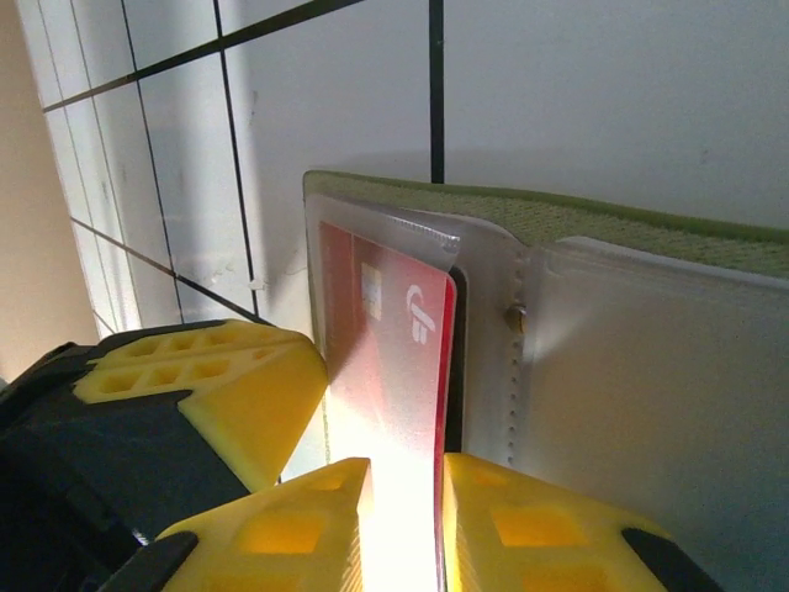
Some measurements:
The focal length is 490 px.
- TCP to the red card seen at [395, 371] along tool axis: 1.4 inches
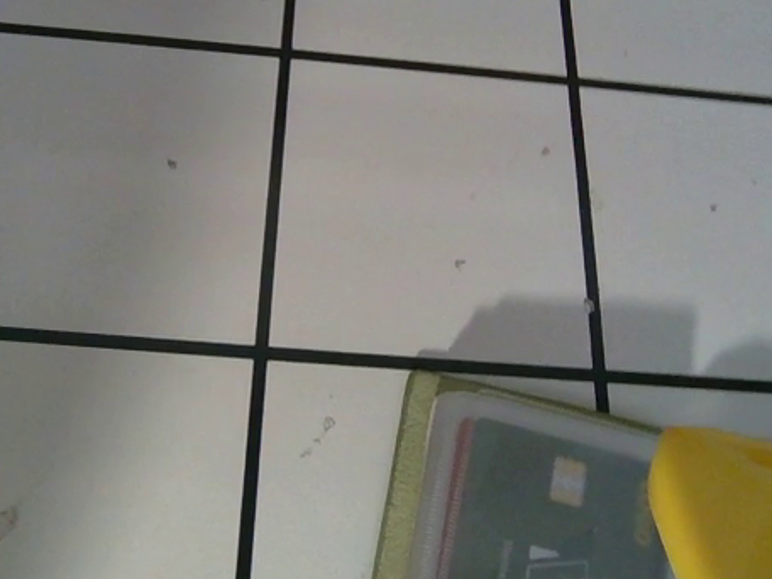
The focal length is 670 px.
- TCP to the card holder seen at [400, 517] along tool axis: 2.2 inches
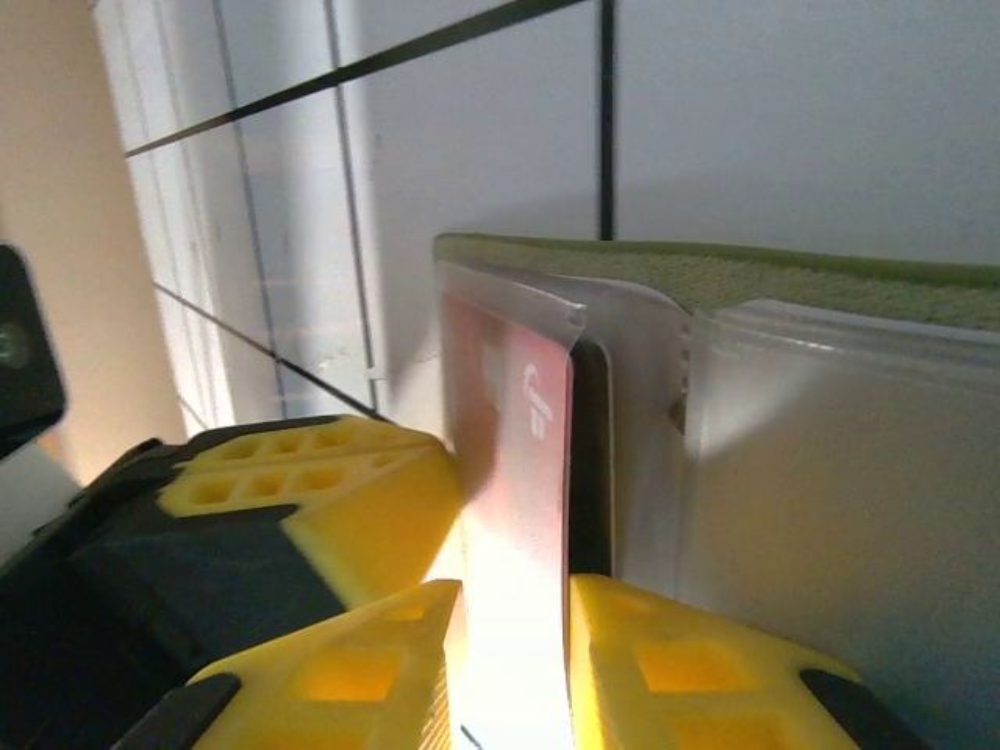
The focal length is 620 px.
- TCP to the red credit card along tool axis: 1.4 inches
